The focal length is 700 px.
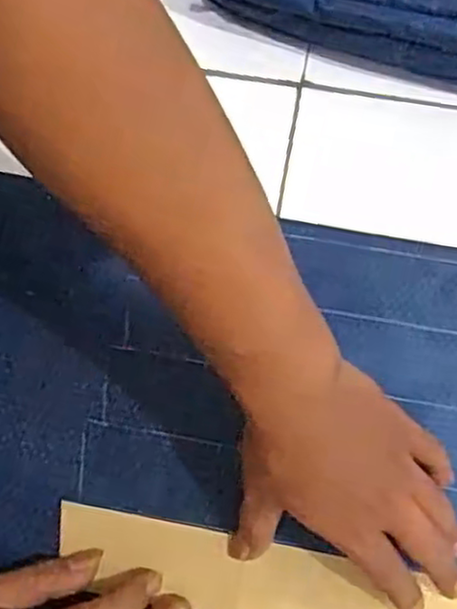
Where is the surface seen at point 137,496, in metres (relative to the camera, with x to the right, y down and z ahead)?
(-0.055, 0.116, 0.435)

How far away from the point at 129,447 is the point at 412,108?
308 millimetres

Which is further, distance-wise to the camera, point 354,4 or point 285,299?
point 354,4

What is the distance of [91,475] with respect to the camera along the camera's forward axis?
17.31 inches

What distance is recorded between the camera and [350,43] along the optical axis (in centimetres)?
47.6

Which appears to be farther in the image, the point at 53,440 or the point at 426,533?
the point at 53,440

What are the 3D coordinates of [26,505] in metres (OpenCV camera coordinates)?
(-0.119, 0.118, 0.427)

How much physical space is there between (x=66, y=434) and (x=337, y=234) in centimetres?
21.6

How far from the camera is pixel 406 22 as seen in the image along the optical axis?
17.73 inches

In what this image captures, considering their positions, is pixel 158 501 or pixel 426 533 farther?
pixel 158 501

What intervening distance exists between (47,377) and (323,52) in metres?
0.295

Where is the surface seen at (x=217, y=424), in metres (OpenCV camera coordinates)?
(-0.006, 0.075, 0.444)

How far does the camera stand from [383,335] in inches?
17.64

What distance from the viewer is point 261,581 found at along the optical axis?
0.416m

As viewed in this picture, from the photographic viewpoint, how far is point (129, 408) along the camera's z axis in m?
0.450

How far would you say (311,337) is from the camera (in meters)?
0.315

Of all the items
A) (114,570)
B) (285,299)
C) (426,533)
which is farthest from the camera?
(114,570)

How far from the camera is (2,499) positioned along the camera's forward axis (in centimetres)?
42.5

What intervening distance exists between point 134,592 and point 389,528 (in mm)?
148

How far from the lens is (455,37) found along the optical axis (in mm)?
444

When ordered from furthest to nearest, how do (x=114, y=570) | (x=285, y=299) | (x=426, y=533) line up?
1. (x=114, y=570)
2. (x=426, y=533)
3. (x=285, y=299)

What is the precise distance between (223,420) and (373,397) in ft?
0.365

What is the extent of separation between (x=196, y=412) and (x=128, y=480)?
0.058 meters
